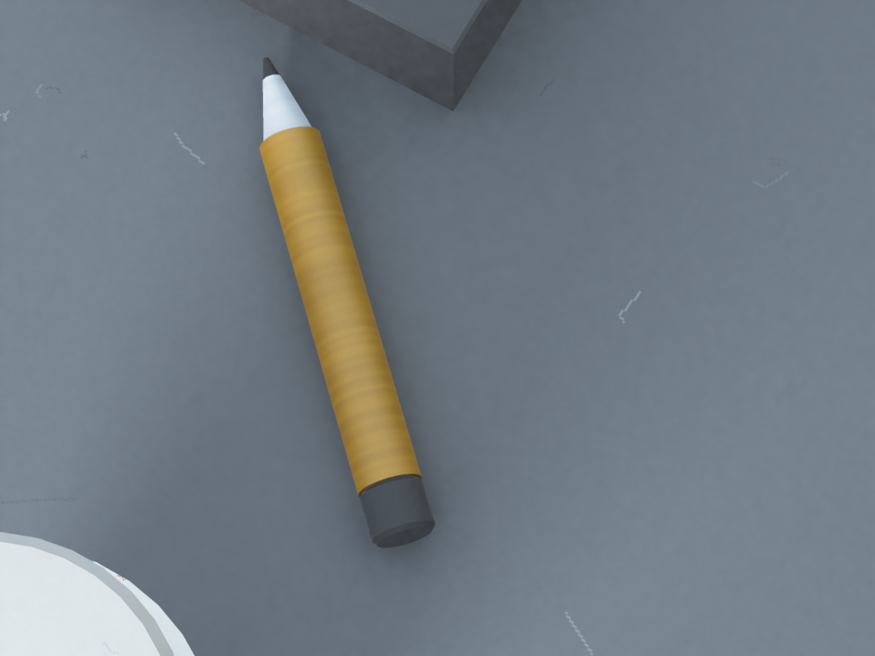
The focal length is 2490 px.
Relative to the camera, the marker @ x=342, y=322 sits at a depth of 54 cm.
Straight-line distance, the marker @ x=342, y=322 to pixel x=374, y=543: 5 cm.
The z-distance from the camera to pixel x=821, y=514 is 54 cm.
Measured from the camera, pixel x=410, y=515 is 53 cm away.
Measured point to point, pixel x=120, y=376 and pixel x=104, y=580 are 17 cm apart.
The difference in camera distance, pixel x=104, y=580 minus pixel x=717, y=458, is -16 cm.
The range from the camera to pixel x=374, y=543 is 53 cm.
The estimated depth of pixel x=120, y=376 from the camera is 55 cm.
